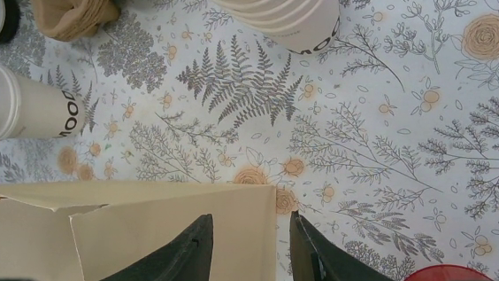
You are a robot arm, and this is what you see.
Query: Tool tip moves 50 cm along its heading. Still short of the coffee cup near (12,106) afterwards?
Result: no
Query: Does the coffee cup near (12,106) lie left or right of the jaws?
Result: left
Query: What's the distance from my viewpoint to the paper bag near (75,222) (centimeters)?
Result: 13.0 cm
